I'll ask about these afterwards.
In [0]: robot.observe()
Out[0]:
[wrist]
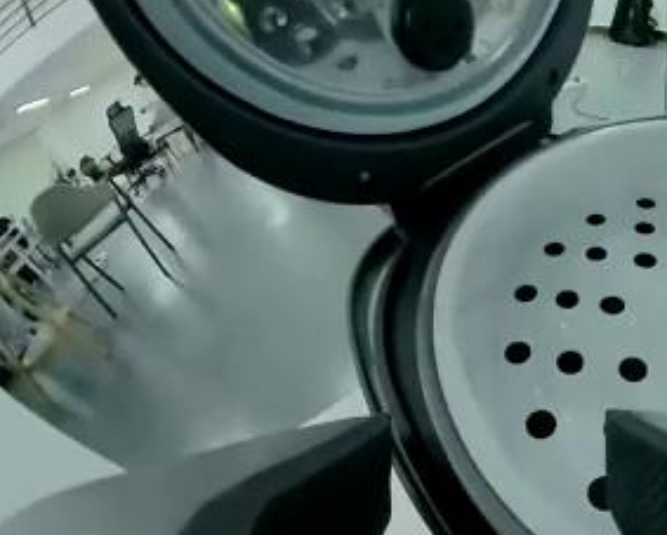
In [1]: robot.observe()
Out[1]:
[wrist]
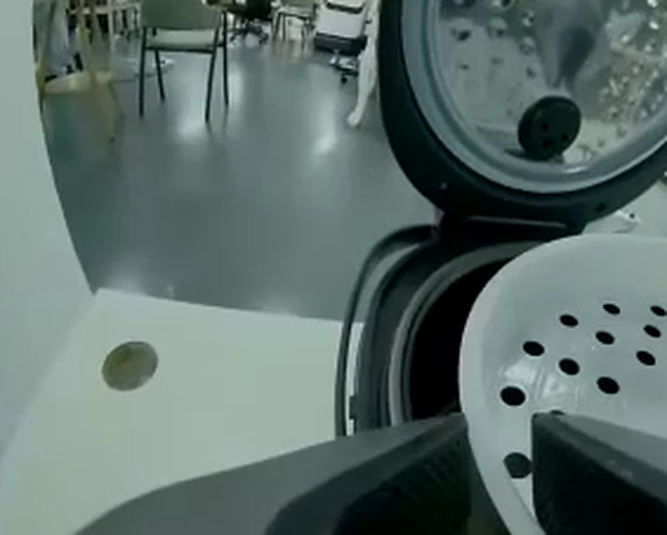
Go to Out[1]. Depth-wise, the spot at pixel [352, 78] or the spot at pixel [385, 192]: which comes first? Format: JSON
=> {"result": "spot at pixel [385, 192]"}
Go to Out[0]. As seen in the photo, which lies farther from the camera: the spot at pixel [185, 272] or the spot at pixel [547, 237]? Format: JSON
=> {"result": "spot at pixel [185, 272]"}
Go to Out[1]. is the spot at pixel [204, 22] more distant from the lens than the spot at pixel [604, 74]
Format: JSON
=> {"result": true}
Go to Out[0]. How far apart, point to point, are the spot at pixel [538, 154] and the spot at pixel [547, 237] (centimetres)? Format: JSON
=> {"result_cm": 6.6}
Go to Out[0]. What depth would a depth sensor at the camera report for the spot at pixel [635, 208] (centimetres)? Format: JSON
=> {"result_cm": 11.2}
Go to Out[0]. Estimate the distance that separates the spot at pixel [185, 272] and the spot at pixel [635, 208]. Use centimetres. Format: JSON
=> {"result_cm": 238.7}
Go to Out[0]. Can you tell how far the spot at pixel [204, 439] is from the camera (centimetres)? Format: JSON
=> {"result_cm": 133.0}
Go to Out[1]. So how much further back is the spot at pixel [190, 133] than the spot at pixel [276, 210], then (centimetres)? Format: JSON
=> {"result_cm": 48.6}
